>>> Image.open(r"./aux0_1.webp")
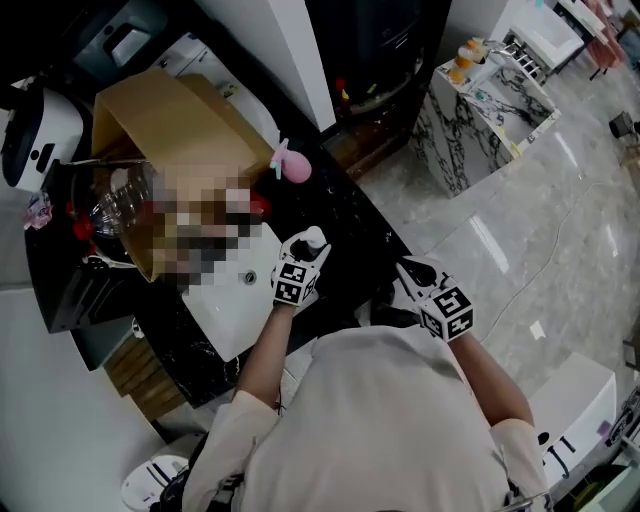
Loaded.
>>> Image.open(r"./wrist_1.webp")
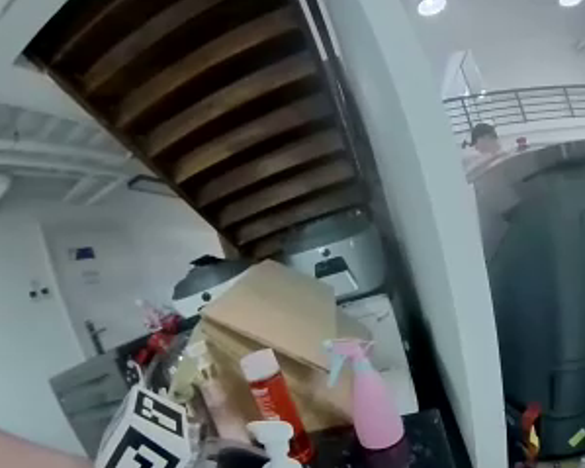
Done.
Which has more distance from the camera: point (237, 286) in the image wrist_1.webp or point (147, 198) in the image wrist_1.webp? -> point (147, 198) in the image wrist_1.webp
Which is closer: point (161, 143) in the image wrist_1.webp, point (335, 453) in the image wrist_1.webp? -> point (335, 453) in the image wrist_1.webp
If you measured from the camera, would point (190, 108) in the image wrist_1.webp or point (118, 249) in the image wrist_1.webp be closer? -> point (190, 108) in the image wrist_1.webp
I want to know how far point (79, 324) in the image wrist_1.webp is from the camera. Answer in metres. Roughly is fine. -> 2.3 metres
